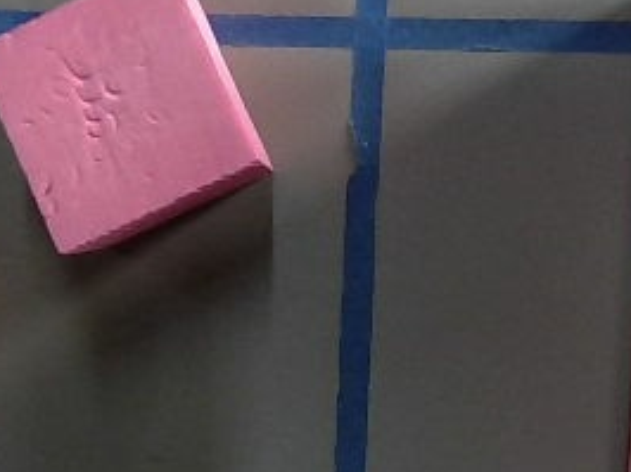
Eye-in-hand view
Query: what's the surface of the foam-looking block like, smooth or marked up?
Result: It's marked up, with a bunch of small dents and curved nicks on its top face.
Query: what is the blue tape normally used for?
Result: It looks like painter's tape, which is normally used for masking edges or marking off areas.
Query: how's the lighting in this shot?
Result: It's fairly dim and uneven, with soft shadows across the surface.
Query: Using depth, how far is pixel column 591, row 150 from the red cube at column 122, row 107 in centimetres? Return JSON.
Result: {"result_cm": 14.8}
Query: Tell me the depth offset from the red cube at column 122, row 107 to pixel column 591, row 150. In centimetres, please. Return JSON.
Result: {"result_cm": 5.5}
Query: Compute the depth of pixel column 93, row 394 in camera coordinates. In centimetres, please. Return JSON.
Result: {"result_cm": 35.1}
